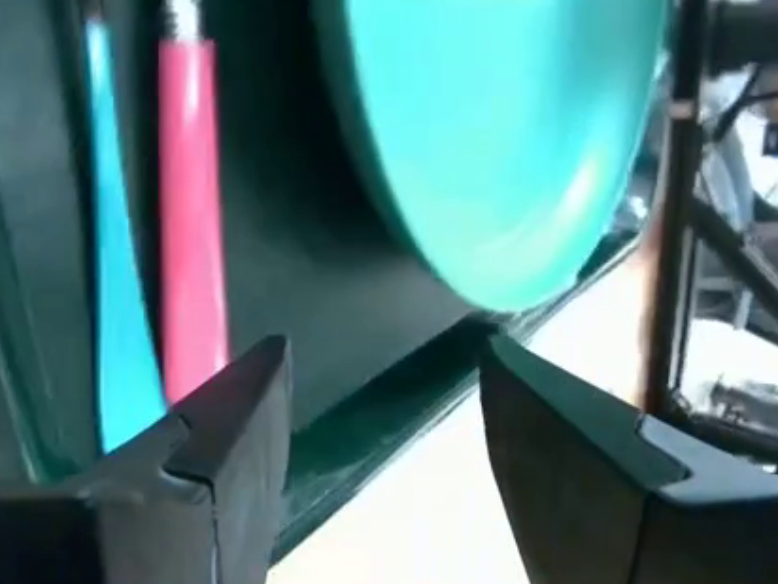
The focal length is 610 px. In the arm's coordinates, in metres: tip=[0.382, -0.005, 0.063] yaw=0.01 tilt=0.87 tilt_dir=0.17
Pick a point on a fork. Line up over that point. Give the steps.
Fork: pixel (191, 237)
Where the gripper would land: (185, 299)
Gap right in the picture ≈ 0.002 m
Gap up in the picture ≈ 0.016 m
Picture right, in the arm's axes = (cos(yaw), sin(yaw)) = (cos(0.01), sin(0.01)) = (1.000, 0.010)
Picture up, in the arm's axes = (-sin(yaw), cos(yaw)) = (-0.010, 1.000)
Move = gap right × picture right + gap up × picture up = 0.002 × (1.000, 0.010) + 0.016 × (-0.010, 1.000) = (0.002, 0.016) m
Target = tip + move = (0.382, -0.005) + (0.002, 0.016) = (0.384, 0.011) m
Length of the move = √(0.002² + 0.016²) = 0.016 m
Lined up before moving (within 0.02 m)? 0.016 < 0.02, so yes
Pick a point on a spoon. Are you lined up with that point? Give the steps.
Spoon: pixel (118, 295)
Where the gripper would land: (185, 299)
Gap right in the picture ≈ -0.015 m
Gap up in the picture ≈ 0.003 m
Picture right, in the arm's axes = (cos(yaw), sin(yaw)) = (cos(0.01), sin(0.01)) = (1.000, 0.010)
Picture up, in the arm's axes = (-sin(yaw), cos(yaw)) = (-0.010, 1.000)
Move = gap right × picture right + gap up × picture up = -0.015 × (1.000, 0.010) + 0.003 × (-0.010, 1.000) = (-0.015, 0.003) m
Target = tip + move = (0.382, -0.005) + (-0.015, 0.003) = (0.367, -0.002) m
Length of the move = √((-0.015)² + 0.003²) = 0.015 m
Lined up (within 0.02 m)? 0.015 < 0.02, so yes
